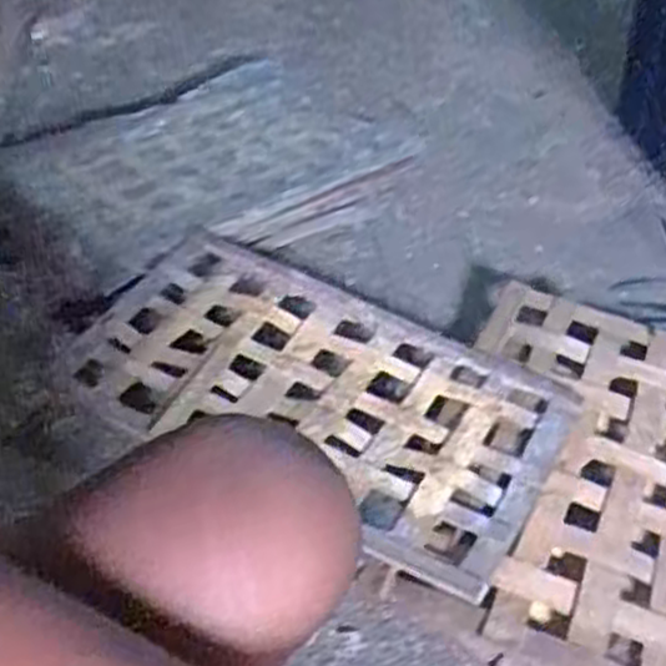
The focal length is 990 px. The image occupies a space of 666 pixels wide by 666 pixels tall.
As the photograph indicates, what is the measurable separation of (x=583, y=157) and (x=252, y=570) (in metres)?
1.375

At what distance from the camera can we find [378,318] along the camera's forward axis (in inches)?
46.26

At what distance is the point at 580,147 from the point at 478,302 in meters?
0.476

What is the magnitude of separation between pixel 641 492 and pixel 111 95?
104.9 cm

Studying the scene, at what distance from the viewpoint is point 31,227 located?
1.300 metres

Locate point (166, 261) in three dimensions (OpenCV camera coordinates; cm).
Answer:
(-19.8, -8.6, 118.3)

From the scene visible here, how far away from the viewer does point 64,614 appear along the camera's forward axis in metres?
0.319

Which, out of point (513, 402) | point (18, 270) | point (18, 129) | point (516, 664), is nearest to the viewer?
point (516, 664)

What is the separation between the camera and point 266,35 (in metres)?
1.729

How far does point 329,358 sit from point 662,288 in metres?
0.508

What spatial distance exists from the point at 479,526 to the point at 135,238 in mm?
568

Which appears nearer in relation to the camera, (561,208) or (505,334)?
(505,334)

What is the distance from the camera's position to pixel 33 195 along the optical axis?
4.406 feet

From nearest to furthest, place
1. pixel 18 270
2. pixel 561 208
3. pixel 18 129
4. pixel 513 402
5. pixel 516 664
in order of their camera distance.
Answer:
1. pixel 516 664
2. pixel 513 402
3. pixel 18 270
4. pixel 18 129
5. pixel 561 208

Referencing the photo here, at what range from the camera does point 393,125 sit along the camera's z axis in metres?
1.524

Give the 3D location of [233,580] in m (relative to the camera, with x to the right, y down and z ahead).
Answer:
(-0.037, 0.092, 0.366)

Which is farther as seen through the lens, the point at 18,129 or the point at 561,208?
the point at 561,208

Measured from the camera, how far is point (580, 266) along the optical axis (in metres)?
1.401

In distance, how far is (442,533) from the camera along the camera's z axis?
967 millimetres

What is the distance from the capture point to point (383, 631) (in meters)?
0.908

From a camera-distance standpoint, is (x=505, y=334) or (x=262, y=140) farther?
(x=262, y=140)

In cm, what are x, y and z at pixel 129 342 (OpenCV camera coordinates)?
(-23.5, 1.1, 114.5)

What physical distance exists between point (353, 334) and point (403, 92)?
0.642 m
